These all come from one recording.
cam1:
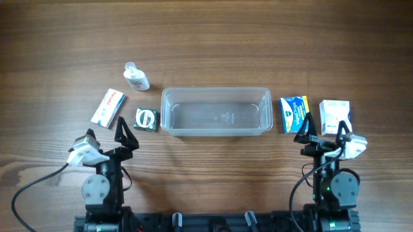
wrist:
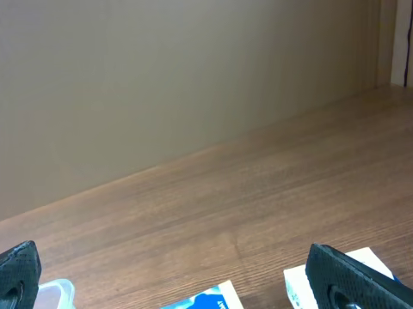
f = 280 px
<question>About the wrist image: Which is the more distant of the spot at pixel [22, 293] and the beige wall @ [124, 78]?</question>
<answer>The beige wall @ [124, 78].</answer>
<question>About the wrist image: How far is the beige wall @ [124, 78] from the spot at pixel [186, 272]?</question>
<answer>Around 0.385m.</answer>
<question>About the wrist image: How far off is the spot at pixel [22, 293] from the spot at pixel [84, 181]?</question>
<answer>Around 0.576m.</answer>
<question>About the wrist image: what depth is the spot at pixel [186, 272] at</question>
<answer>Around 0.335m.</answer>
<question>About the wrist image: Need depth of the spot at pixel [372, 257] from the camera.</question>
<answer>Around 0.252m.</answer>
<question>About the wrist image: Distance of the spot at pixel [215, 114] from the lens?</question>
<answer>Around 0.617m.</answer>
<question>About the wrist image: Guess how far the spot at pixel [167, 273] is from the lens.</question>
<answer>Around 0.340m.</answer>
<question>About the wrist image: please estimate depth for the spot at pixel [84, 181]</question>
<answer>Around 0.610m.</answer>
